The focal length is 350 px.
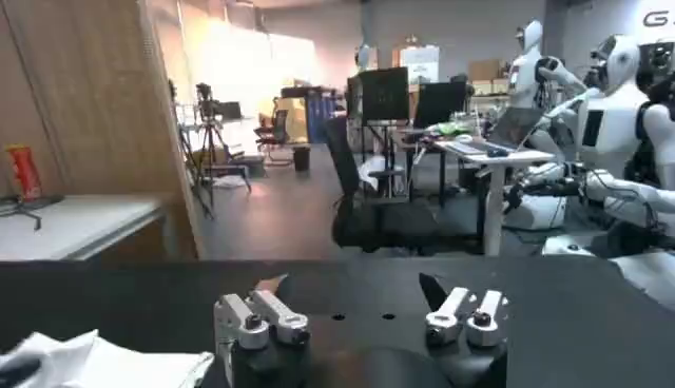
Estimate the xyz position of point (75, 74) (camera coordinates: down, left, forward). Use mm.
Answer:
(-497, 1059, 1359)

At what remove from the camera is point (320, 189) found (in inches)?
174.76

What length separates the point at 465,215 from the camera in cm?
315.5

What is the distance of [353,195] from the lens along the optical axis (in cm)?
166.4

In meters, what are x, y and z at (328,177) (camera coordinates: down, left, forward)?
(-0.305, 0.167, 5.038)

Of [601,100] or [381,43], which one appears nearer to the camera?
[601,100]

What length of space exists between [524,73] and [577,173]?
1.61m

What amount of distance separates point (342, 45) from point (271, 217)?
4.70 m

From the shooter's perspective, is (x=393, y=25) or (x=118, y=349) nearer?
(x=118, y=349)

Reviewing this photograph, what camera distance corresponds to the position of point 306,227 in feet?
10.55

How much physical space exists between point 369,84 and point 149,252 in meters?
1.65

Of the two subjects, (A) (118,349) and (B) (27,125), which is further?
(B) (27,125)

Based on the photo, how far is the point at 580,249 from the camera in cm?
177.5

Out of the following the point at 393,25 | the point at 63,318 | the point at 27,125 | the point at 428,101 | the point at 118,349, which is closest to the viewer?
the point at 118,349

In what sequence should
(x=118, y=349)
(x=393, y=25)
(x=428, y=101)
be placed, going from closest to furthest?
(x=118, y=349) → (x=428, y=101) → (x=393, y=25)

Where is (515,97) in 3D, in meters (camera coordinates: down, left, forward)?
(-0.801, -1.390, 2.710)

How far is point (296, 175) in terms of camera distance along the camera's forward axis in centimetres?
524.1

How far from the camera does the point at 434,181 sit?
13.776 ft

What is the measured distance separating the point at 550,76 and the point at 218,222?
315.7cm

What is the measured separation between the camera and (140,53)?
132.6 cm

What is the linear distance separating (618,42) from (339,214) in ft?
4.87

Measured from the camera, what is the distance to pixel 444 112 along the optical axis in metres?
4.00

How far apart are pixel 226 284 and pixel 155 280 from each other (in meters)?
0.15
